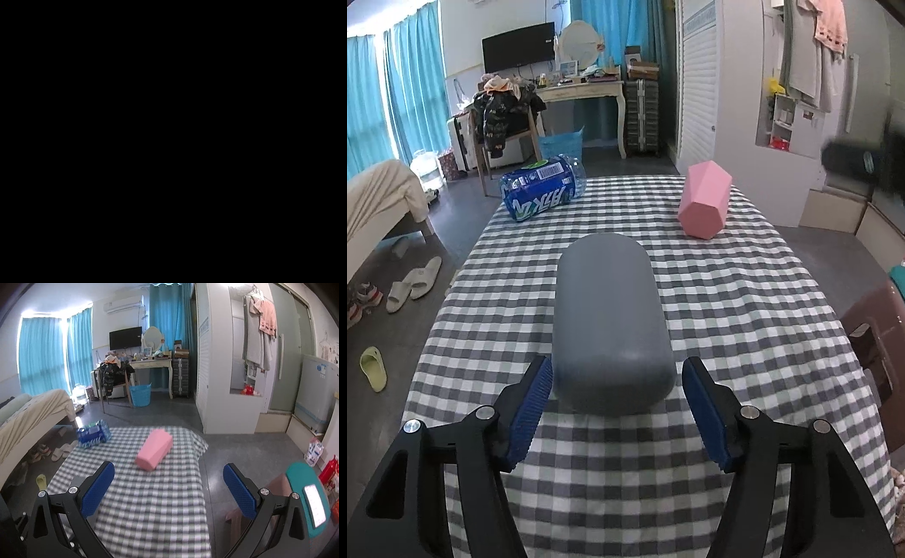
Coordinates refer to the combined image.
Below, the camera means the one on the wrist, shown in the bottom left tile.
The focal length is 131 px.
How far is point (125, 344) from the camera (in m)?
2.182
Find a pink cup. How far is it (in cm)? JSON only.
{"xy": [155, 453], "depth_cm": 28.4}
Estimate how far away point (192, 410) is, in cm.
186.8
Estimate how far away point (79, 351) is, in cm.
235.7
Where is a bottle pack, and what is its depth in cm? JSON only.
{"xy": [94, 433], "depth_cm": 35.2}
